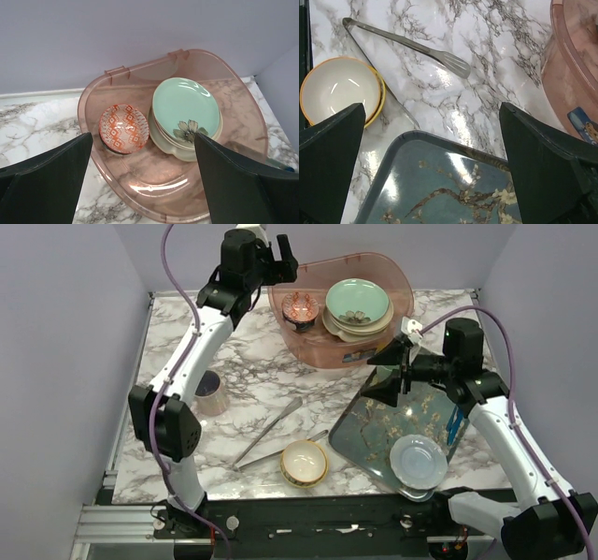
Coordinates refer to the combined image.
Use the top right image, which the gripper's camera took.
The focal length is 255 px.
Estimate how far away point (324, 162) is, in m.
0.098
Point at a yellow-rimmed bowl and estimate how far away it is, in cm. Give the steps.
Pixel: (339, 89)
Opposite edges: (299, 90), (385, 93)
Size in pixels = √((385 − 299)² + (93 − 90)²) = 86 px
Real size ≈ 11.9 cm
Depth = focal length × real size / size in pixels = 255 × 11.9 / 86 = 35.3 cm
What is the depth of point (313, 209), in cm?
8.9
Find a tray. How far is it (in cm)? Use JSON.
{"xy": [446, 191], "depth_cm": 36.2}
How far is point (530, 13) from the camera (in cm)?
50.7
